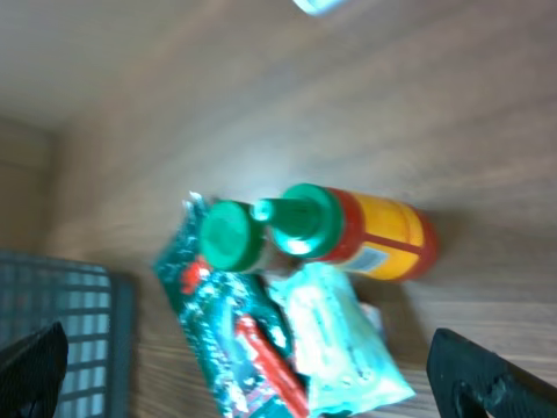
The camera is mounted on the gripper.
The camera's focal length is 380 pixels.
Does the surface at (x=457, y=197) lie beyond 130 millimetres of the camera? Yes.
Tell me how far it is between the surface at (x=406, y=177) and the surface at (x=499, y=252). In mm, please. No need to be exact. 91 millimetres.
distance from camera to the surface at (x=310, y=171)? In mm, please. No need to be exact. 396 millimetres.
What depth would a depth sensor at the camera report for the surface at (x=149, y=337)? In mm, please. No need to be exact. 525 millimetres.
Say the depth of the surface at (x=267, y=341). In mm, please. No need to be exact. 366 millimetres.
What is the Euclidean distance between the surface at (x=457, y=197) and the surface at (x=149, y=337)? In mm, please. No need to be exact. 437 millimetres.
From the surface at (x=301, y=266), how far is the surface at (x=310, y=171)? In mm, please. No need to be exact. 98 millimetres.
